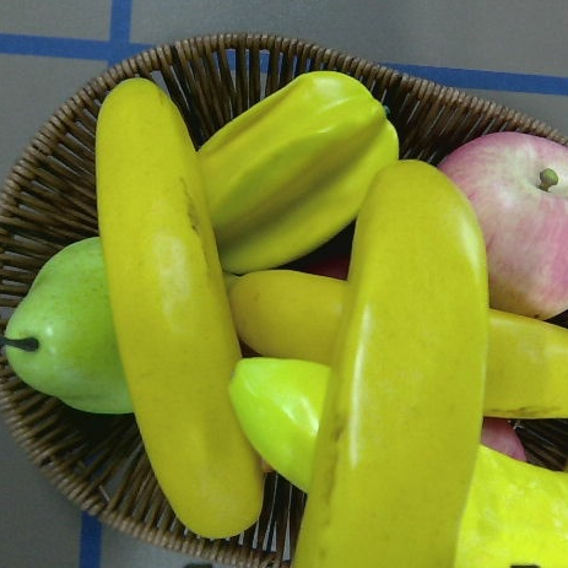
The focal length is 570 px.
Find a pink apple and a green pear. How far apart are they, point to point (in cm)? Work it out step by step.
Pink apple: at (552, 236), depth ≈ 21.3 cm
Green pear: at (72, 366), depth ≈ 19.2 cm
Offset in the image plane ≈ 17.8 cm
Depth offset = 21.3 − 19.2 = 2.1 cm
Distance = √(offset in the image plane² + depth offset²) = √(17.8² + 2.1²) = 17.9 cm
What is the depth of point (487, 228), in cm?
21.7
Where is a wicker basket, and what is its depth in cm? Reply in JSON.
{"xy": [215, 76], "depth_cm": 26.1}
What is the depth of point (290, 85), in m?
0.23
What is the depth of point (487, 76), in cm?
30.5
